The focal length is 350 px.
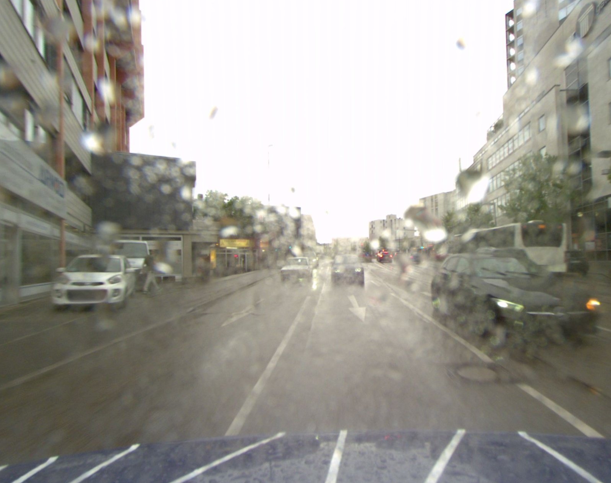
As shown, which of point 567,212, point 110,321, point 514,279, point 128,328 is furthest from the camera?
point 567,212

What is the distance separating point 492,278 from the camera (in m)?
7.20

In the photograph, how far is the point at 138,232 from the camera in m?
22.8

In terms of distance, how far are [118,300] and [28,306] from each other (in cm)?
346

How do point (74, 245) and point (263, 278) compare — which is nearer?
point (74, 245)

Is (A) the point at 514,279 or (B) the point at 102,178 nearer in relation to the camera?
(A) the point at 514,279

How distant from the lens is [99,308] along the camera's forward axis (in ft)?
31.6

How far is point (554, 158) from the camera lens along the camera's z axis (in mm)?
30336

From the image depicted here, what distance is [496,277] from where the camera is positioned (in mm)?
6717

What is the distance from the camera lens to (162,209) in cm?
2317

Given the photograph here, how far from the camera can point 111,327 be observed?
8588 mm

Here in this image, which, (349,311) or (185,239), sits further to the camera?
(185,239)

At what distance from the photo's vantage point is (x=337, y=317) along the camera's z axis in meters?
8.78

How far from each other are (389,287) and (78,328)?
10.6 meters

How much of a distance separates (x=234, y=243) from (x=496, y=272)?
32222 millimetres

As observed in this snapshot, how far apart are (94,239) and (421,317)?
20.7 m

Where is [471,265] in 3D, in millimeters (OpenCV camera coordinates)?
(3409, 486, 6674)

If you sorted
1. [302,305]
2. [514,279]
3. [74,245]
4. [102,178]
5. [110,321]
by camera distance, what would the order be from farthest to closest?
[102,178] > [74,245] > [302,305] > [110,321] > [514,279]

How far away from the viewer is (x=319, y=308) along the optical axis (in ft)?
33.9

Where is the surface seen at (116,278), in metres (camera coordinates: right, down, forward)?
(-5.19, 1.06, 10.46)

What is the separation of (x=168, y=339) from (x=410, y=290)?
28.9 ft

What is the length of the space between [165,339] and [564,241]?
17.1 m

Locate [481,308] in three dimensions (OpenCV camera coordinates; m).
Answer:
(2.99, 1.12, 5.47)
